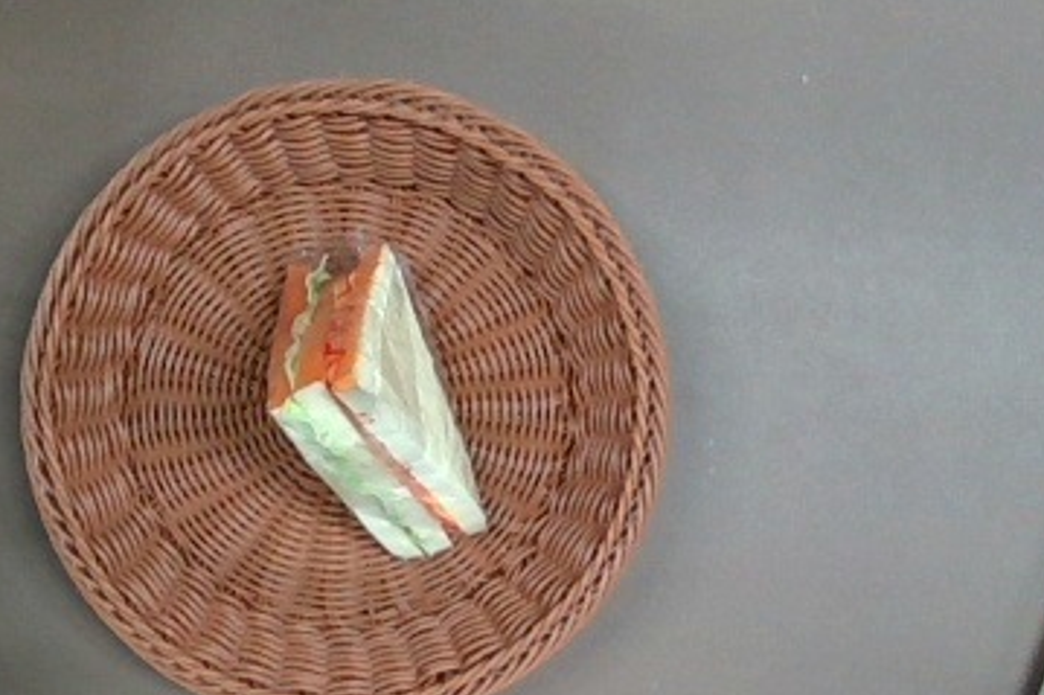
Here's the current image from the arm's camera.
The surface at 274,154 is 33 mm above the work surface.
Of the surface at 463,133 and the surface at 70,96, the surface at 70,96 is lower.
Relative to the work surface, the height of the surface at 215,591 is 19 mm.
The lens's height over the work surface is 564 mm.
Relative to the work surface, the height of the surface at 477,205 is 23 mm.
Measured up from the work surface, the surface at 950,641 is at 0 mm.
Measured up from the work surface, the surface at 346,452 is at 106 mm.
